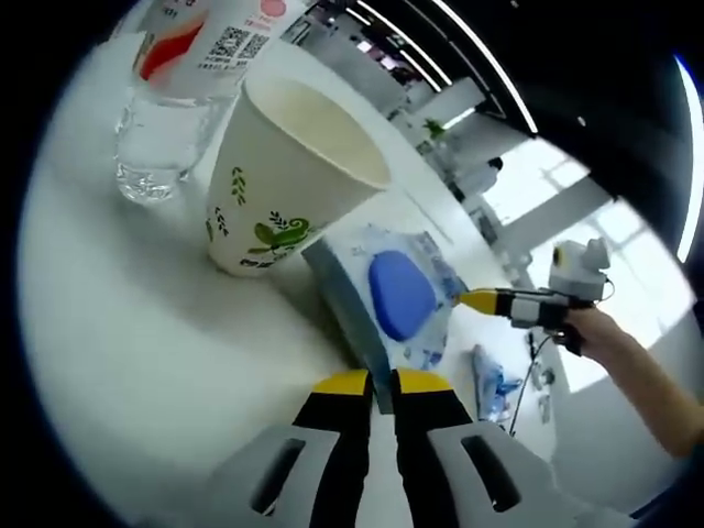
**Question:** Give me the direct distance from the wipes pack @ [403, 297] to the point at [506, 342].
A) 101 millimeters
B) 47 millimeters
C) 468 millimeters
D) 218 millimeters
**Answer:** C

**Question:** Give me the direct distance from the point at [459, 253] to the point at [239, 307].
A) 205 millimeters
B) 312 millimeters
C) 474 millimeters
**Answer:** C

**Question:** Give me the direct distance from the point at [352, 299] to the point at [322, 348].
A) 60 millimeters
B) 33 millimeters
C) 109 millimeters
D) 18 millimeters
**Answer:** B

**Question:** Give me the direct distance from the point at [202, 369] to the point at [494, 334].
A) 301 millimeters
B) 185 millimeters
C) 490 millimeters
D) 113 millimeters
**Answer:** C

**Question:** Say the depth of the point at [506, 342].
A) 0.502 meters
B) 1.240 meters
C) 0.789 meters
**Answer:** A

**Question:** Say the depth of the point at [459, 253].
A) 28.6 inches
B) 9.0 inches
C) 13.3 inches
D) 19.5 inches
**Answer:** D

